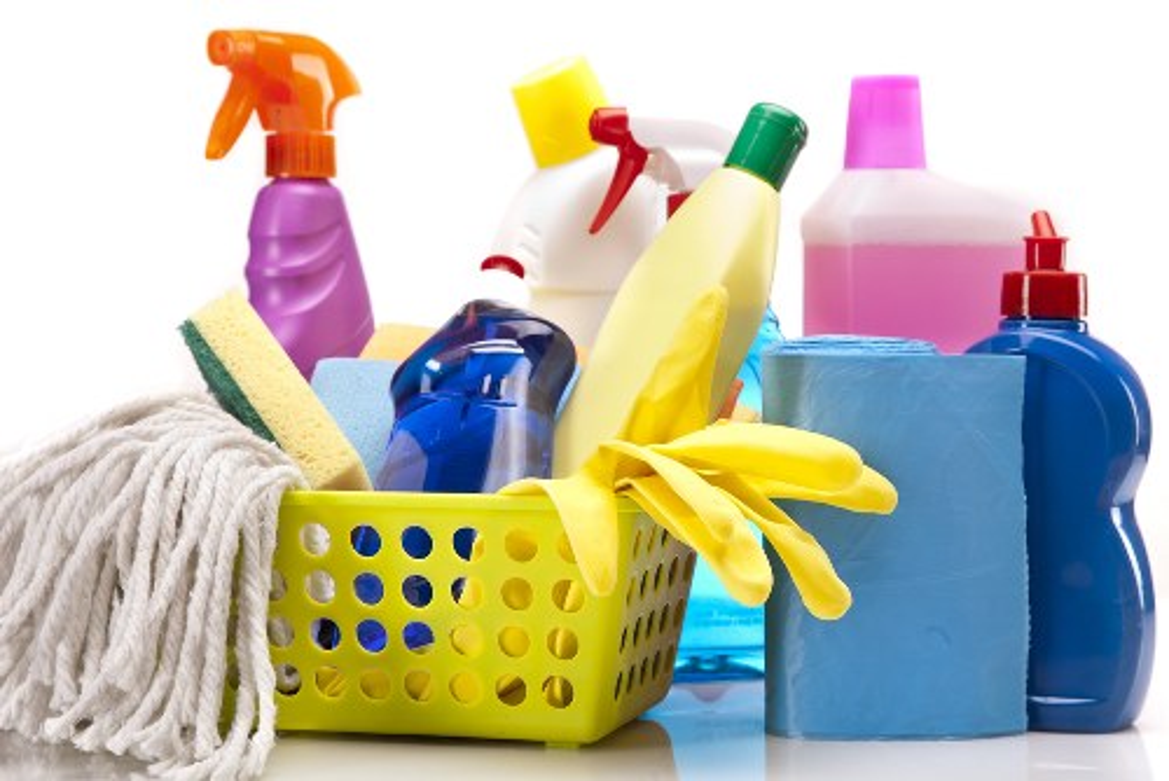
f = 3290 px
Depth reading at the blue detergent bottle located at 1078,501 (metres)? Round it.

1.7 m

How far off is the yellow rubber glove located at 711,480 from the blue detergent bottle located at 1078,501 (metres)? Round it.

0.2 m

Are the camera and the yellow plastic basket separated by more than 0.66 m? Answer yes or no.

yes

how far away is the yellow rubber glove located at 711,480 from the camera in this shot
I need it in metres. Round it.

1.6 m

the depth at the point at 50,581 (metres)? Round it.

1.6 m

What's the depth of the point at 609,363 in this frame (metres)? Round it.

1.7 m

